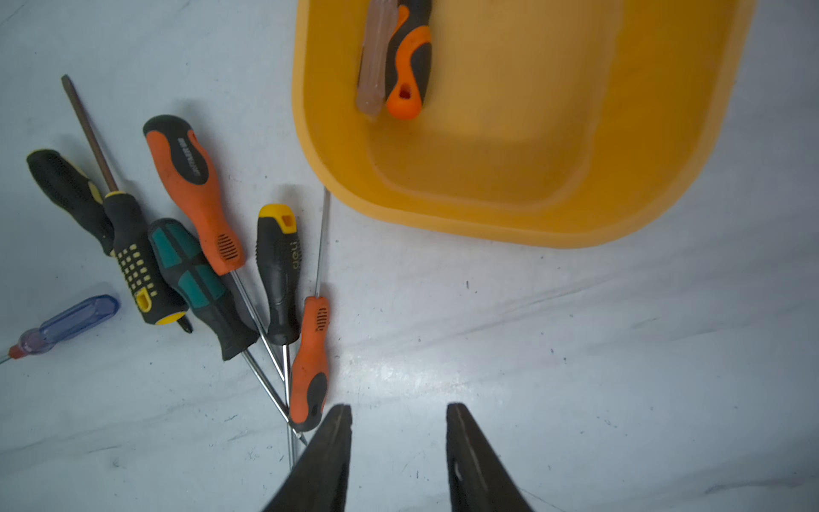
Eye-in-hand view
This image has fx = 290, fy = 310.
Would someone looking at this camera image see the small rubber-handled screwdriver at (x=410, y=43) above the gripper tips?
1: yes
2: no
1
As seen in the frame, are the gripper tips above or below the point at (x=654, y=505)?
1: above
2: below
1
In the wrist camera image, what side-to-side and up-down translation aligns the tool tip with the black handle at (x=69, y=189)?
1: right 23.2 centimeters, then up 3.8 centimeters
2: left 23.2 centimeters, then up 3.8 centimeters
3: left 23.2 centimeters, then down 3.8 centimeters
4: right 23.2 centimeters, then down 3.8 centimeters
2
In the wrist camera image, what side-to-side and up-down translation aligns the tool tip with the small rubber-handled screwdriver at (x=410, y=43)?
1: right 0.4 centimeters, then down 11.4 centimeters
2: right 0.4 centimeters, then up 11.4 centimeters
2
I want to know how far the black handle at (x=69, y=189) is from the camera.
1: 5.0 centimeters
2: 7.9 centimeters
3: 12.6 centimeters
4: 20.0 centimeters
4
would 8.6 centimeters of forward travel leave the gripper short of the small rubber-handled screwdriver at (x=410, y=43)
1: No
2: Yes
2
